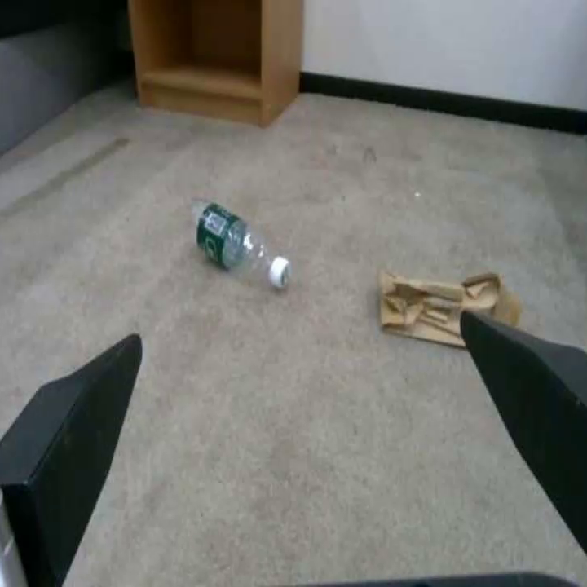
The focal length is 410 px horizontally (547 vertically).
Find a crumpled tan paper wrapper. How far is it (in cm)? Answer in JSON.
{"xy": [442, 307], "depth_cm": 51.1}
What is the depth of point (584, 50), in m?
1.029
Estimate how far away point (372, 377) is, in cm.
47.9
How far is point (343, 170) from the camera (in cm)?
89.3
